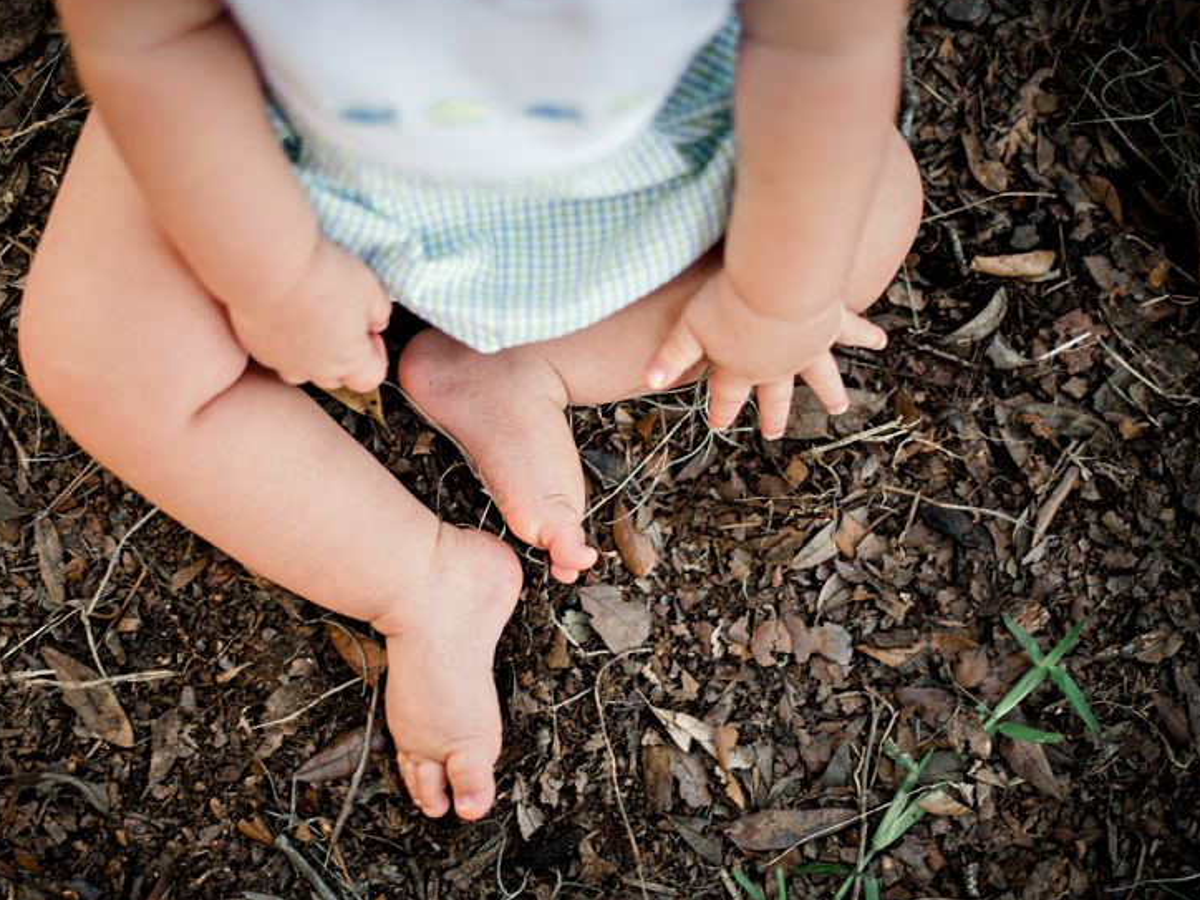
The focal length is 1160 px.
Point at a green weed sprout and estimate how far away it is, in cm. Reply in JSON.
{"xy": [1035, 682], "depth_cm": 47.0}
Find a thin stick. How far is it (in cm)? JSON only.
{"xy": [625, 811], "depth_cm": 47.5}
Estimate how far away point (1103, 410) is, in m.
0.506
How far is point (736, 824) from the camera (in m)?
0.474
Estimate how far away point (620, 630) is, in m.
0.488
